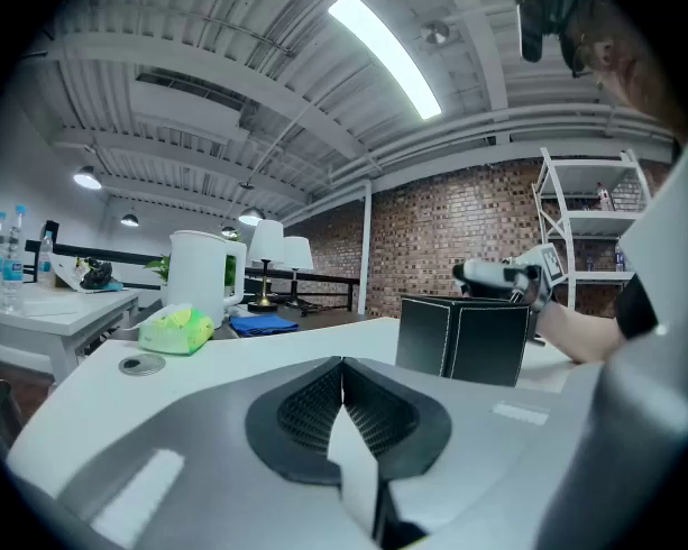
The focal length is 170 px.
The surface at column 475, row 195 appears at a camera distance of 1.87 m.
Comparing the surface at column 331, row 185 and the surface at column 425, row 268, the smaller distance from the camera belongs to the surface at column 425, row 268.
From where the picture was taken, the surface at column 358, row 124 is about 1.91 m away.
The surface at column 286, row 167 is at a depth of 2.99 m.
